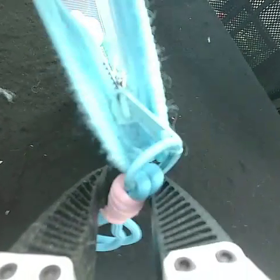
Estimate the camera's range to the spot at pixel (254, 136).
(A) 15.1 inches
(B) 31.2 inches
A
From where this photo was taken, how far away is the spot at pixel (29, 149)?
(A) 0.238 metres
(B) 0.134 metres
A
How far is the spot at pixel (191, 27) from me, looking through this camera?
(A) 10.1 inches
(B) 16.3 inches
B
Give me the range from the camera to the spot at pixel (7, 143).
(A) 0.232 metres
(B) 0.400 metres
A
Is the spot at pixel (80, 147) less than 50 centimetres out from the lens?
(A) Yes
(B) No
A
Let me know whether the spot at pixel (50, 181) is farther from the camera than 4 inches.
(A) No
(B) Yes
B
